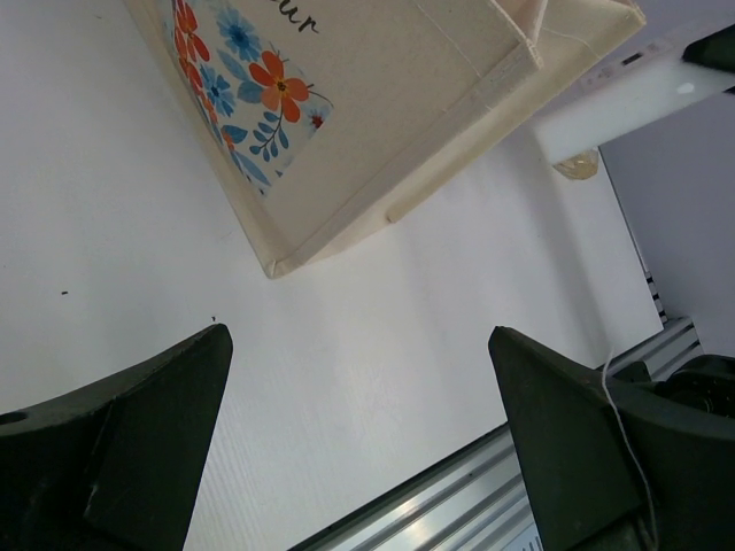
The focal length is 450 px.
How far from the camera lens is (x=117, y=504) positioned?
81mm

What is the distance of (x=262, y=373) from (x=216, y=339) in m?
0.221

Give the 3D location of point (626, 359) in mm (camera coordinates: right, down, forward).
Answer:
(362, 113, 625)

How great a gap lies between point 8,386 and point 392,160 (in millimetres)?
259

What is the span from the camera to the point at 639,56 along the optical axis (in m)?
0.370

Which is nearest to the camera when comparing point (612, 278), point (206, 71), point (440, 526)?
point (206, 71)

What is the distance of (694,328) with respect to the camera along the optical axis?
763 mm

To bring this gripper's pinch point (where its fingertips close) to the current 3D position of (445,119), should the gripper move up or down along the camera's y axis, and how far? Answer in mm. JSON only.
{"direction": "up", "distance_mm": 89}

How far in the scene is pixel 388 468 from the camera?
1.257 ft

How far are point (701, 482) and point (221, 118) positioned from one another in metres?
0.328

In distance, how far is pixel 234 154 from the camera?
0.335 metres

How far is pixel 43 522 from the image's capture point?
0.065 m

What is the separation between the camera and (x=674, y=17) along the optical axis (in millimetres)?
698

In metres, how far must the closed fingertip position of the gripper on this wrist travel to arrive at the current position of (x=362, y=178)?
0.129

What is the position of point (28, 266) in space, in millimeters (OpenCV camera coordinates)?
(-216, -8, 281)

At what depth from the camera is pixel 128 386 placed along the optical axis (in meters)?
0.091

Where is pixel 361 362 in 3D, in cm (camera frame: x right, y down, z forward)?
(-0.7, 7.2, 39.5)

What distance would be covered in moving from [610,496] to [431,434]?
1.157 feet

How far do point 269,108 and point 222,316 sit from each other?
0.513 feet

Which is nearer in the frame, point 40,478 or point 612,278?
point 40,478

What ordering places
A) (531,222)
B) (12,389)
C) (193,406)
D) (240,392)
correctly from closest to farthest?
(193,406) → (12,389) → (240,392) → (531,222)

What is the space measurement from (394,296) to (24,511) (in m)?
0.377

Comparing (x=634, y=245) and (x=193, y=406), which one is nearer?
(x=193, y=406)

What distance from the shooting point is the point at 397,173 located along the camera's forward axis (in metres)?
0.230

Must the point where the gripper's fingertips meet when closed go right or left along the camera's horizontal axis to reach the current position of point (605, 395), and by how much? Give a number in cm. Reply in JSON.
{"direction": "right", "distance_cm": 4.9}

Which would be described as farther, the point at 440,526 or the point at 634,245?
the point at 634,245

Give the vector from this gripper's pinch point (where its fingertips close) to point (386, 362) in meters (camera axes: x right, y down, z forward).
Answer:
(0.018, 0.056, 0.259)
